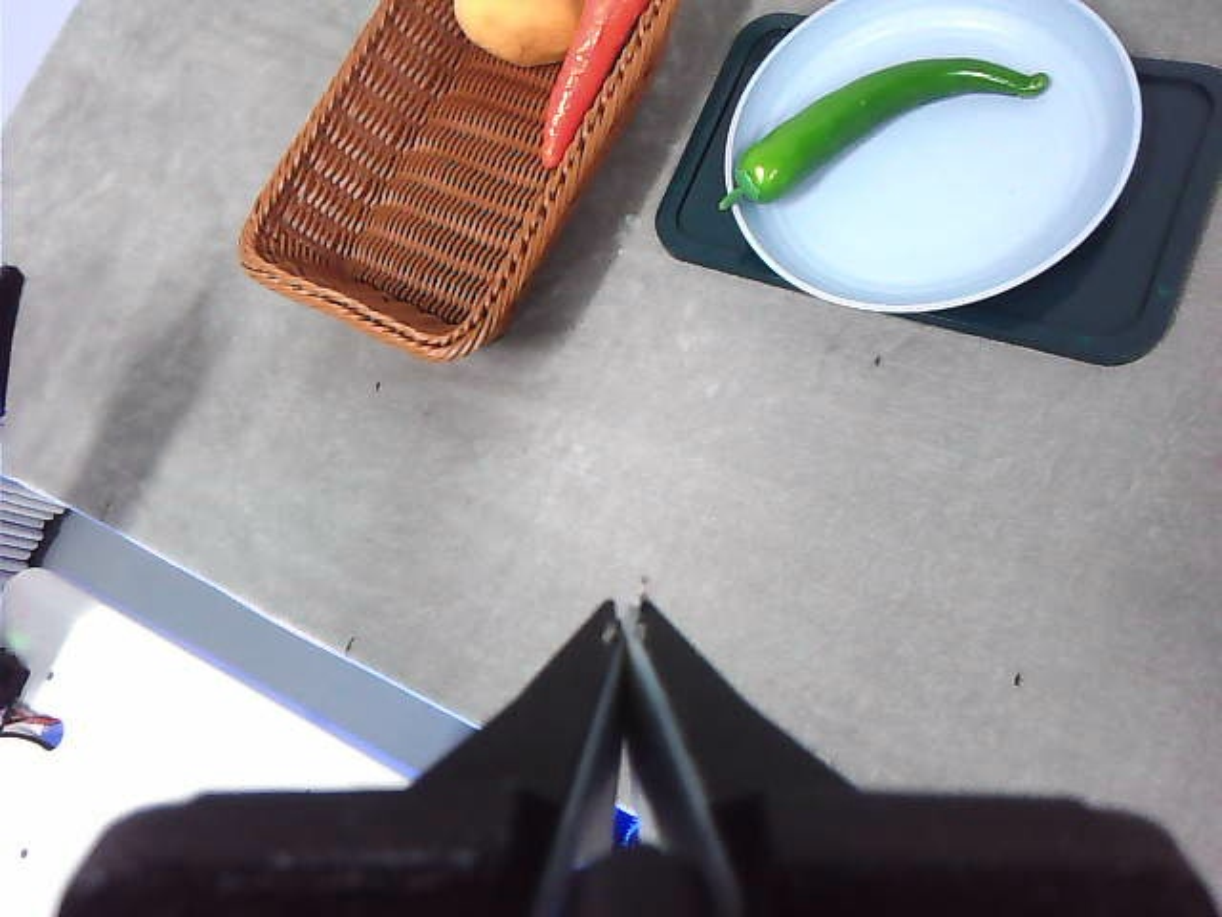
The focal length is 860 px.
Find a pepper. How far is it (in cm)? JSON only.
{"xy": [837, 119], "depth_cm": 44.7}
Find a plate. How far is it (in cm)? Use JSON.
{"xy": [974, 191], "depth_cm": 44.2}
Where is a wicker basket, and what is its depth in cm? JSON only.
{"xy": [409, 211], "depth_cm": 55.7}
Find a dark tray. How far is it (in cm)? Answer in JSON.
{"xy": [1100, 310], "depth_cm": 41.0}
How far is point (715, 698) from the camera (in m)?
0.097
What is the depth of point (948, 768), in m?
0.379
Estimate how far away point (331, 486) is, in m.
0.529
